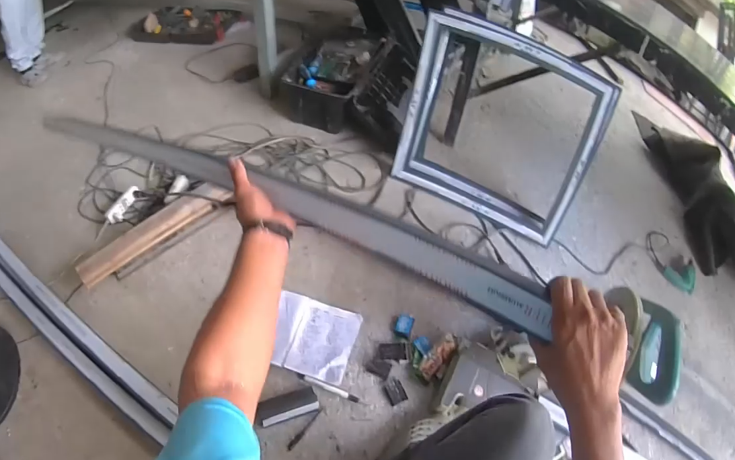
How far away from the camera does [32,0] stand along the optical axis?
131.4cm

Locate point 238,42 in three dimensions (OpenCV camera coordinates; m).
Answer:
(-0.605, -1.017, 1.929)

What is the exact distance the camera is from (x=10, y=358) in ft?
2.368

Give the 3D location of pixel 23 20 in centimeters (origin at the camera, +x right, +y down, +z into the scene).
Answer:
(-159.8, -121.9, 133.1)

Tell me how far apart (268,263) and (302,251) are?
65.4 cm

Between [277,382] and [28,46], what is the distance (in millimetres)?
2224

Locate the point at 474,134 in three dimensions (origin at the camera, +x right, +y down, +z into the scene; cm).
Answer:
(44.9, -39.2, 159.6)

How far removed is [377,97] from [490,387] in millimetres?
1041

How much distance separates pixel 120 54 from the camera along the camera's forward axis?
1808mm

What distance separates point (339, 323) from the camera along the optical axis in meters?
1.008

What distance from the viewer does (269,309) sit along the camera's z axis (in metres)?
0.458

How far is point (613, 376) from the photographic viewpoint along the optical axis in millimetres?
331

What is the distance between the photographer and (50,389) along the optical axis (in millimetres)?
748

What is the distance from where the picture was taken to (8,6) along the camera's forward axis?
3.985ft

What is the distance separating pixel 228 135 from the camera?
1.393 meters

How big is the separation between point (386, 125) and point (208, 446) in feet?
4.117
